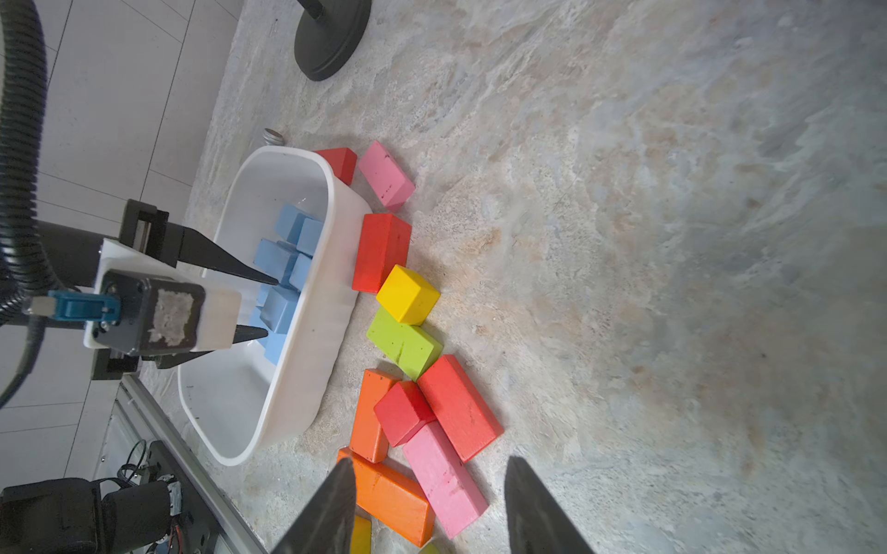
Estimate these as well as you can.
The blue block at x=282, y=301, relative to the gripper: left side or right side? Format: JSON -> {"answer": "left"}
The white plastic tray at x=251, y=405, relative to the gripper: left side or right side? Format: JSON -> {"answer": "left"}
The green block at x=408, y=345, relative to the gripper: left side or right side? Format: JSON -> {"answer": "left"}
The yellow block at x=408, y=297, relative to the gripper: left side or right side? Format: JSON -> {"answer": "left"}
